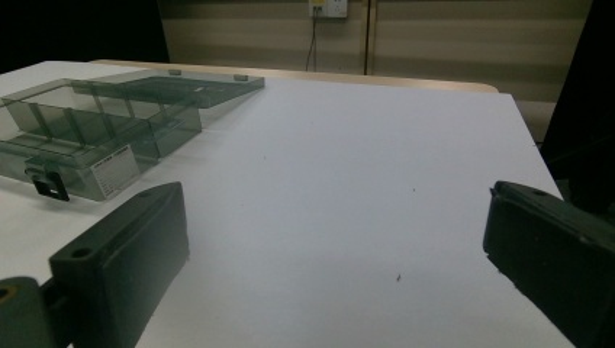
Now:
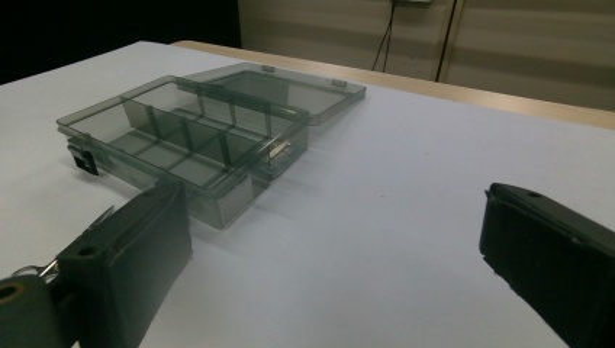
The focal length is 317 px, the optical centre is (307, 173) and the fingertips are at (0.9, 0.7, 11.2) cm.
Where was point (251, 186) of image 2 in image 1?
[134, 160]
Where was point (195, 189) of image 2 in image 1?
[63, 158]
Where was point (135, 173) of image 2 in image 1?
[8, 160]
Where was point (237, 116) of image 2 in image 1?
[135, 113]
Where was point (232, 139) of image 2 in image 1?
[117, 120]
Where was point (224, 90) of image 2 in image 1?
[118, 87]
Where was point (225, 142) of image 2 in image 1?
[112, 127]
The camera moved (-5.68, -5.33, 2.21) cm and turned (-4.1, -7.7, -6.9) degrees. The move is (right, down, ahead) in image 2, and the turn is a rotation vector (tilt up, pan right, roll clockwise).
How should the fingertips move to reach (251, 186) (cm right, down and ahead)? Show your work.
Match in image 1: (134, 160)
Lens distortion: small
With the camera's turn undone = (134, 160) rotated by (4.1, 7.7, 6.9) degrees = (189, 121)
Shift in y = 121 - 186 = -65 px
Pixels from centre = 121 - 173 = -52 px
Depth = (focal length × move down - pixels from centre × move ahead) / shift = (317 × (-5.33) - (-52) × 2.21) / (-65) = (-1689.61 - (-114.92)) / (-65) = -1574.69 / (-65) = 24.2 cm
Right of the camera = (x - centre x) × depth / focal length = (251 - 307) × 24.2 / 317 = -4.3 cm
Down from the camera = (y - centre y) × depth / focal length = (186 - 173) × 24.2 / 317 = 1.0 cm
From the fingertips = (right, down, depth) - fingertips = (-4.3, 1.0, 24.2) - (0.9, 0.7, 11.2) = (-5.2, 0.3, 13.0) cm
Is that point where the fingertips would close? no
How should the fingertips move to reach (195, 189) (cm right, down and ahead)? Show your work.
Match in image 1: (63, 158)
Lens distortion: small
With the camera's turn undone = (63, 158) rotated by (4.1, 7.7, 6.9) degrees = (127, 113)
Shift in y = 113 - 189 = -76 px
Pixels from centre = 113 - 173 = -60 px
Depth = (focal length × move down - pixels from centre × move ahead) / shift = (317 × (-5.33) - (-60) × 2.21) / (-76) = (-1689.61 - (-132.6)) / (-76) = -1557.01 / (-76) = 20.5 cm
Right of the camera = (x - centre x) × depth / focal length = (195 - 307) × 20.5 / 317 = -7.2 cm
Down from the camera = (y - centre y) × depth / focal length = (189 - 173) × 20.5 / 317 = 1.0 cm
From the fingertips = (right, down, depth) - fingertips = (-7.2, 1.0, 20.5) - (0.9, 0.7, 11.2) = (-8.1, 0.3, 9.3) cm
Is that point where the fingertips would close? no
